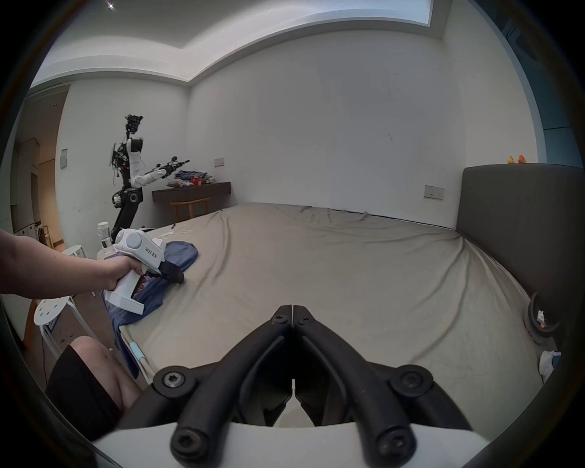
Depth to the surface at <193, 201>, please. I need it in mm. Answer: Close to 1428 millimeters.
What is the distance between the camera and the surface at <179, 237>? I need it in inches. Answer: Approximately 31.0 inches.
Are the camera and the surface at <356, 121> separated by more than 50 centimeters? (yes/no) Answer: Yes.
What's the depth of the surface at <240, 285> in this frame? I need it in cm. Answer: Its depth is about 44.3 centimeters.
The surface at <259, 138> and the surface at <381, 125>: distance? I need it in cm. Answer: About 111.5 centimeters, straight-line.
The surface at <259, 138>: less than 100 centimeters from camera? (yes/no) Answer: No.
